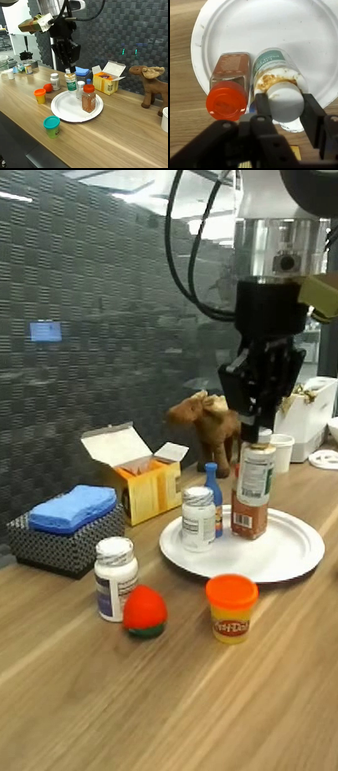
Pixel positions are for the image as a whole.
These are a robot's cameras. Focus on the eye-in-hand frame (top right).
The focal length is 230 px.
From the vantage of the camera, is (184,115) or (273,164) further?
(184,115)

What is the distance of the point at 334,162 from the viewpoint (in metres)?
0.103

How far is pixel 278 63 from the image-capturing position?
18.9cm

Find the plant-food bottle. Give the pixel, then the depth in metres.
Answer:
[271, 66], 0.185 metres

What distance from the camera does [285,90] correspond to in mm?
159

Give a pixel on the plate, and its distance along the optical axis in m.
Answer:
[273, 15], 0.304 m

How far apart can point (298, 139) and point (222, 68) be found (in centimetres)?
20.0

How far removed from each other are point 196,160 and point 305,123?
9.2cm

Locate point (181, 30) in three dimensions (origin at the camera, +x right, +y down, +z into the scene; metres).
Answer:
(-0.102, -0.075, 0.319)

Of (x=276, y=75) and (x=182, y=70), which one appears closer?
(x=276, y=75)

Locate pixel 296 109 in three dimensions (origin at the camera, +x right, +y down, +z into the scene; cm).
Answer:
(3.0, 1.8, 16.4)

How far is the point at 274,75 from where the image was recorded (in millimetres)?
176

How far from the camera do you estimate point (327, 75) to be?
0.335 metres

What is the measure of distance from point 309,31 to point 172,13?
0.185 metres

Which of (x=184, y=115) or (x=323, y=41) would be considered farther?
(x=184, y=115)

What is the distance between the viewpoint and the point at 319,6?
0.290 meters

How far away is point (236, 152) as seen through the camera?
119 millimetres

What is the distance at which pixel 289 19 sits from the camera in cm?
30.6

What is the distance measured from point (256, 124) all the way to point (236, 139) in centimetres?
1.3
